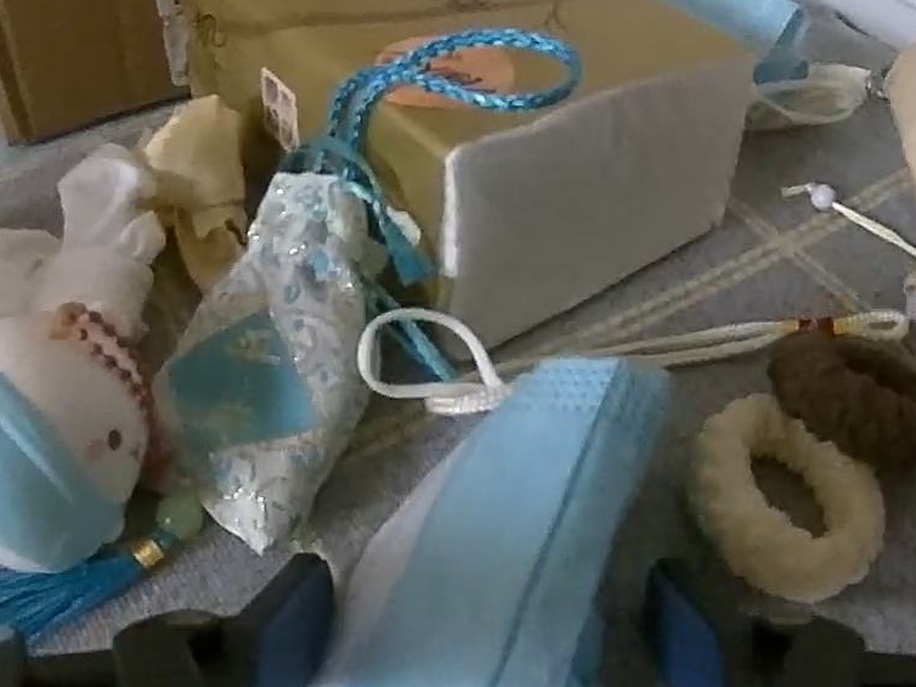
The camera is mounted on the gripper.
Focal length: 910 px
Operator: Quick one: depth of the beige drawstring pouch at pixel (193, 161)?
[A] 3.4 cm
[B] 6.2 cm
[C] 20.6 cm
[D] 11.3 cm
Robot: [C]
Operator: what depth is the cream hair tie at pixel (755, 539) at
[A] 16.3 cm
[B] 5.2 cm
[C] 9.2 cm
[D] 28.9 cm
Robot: [A]
